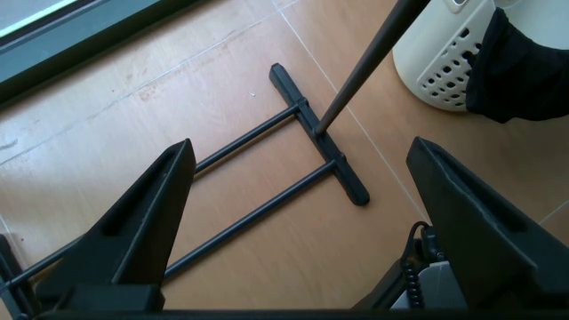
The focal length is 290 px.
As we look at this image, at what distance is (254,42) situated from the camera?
77.9 cm

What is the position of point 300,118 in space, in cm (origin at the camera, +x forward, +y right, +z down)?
(72.8, 4.9, -11.0)

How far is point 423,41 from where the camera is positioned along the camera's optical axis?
1.991 ft

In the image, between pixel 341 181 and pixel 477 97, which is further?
pixel 341 181

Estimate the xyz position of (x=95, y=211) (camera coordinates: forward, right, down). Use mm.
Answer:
(701, -454, 119)

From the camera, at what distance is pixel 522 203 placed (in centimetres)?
72.9

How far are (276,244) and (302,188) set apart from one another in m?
0.149

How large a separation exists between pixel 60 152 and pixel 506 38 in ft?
3.131

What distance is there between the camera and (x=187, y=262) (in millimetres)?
681

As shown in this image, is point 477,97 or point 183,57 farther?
point 183,57

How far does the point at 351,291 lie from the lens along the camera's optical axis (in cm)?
68.9

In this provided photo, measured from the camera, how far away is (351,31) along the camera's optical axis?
79.9 centimetres

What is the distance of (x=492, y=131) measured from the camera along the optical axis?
765 mm

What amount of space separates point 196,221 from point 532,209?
0.852 metres

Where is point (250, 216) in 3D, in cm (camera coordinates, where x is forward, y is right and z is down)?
(70.2, -7.5, 13.2)

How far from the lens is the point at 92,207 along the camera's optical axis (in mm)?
702

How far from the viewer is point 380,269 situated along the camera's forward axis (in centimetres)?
69.3

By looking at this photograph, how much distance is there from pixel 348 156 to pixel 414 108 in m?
0.230

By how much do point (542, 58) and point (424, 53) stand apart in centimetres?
23.1

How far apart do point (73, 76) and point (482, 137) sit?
3.585 ft
